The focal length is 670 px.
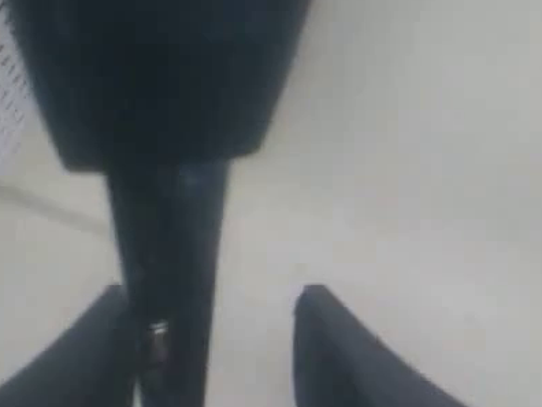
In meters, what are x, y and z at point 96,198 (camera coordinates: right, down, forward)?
(-0.083, -0.002, 0.314)

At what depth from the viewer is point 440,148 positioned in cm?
31.1

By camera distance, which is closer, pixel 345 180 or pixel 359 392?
pixel 359 392

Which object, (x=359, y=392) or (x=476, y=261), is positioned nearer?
(x=359, y=392)

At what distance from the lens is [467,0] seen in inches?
13.26

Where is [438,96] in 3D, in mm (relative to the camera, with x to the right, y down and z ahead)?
(78, -50, 320)

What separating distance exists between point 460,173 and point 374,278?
6.2cm

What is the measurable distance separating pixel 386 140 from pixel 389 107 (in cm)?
1.7

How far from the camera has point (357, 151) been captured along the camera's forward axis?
0.313 metres

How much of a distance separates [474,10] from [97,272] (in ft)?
0.720

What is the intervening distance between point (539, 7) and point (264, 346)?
8.21 inches

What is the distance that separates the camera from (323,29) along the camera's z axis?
1.100ft

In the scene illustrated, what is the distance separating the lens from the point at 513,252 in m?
0.294

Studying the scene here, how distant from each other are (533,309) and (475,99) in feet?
0.318

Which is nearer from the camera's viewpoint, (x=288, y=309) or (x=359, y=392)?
(x=359, y=392)

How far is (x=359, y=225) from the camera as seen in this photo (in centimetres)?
30.1

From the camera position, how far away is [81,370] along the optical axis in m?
0.091

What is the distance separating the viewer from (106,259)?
303 mm

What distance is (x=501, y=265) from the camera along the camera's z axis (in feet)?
0.960

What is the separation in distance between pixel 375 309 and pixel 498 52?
0.450 feet

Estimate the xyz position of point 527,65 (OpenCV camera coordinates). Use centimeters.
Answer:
(11.9, -6.5, 32.3)
